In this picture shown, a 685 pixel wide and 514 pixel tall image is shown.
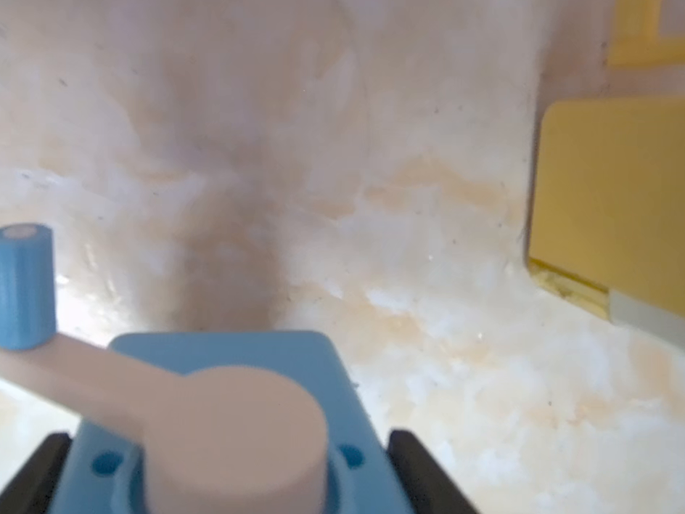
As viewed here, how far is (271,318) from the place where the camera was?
171 millimetres

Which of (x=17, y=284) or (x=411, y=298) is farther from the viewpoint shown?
(x=411, y=298)

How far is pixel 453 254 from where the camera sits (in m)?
0.19

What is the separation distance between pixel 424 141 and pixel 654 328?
0.252 feet

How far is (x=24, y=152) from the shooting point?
0.13m

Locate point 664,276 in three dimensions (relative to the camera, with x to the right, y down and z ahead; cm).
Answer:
(8.0, 0.3, 15.2)

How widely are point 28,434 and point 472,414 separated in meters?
0.16

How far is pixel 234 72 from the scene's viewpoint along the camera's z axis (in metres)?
0.15

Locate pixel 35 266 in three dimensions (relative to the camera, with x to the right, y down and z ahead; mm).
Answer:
(-51, 2, 74)

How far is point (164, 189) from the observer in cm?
14.7

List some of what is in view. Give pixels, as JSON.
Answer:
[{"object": "blue pencil sharpener", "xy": [284, 356]}, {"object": "crank", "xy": [232, 445]}]

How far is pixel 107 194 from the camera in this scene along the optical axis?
14.2 centimetres

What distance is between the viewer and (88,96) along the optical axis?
13.2 cm

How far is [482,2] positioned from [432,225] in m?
0.07

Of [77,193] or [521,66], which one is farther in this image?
[521,66]

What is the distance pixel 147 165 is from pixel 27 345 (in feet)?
0.26

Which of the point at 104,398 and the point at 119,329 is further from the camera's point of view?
the point at 119,329

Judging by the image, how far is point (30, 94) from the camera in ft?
0.41
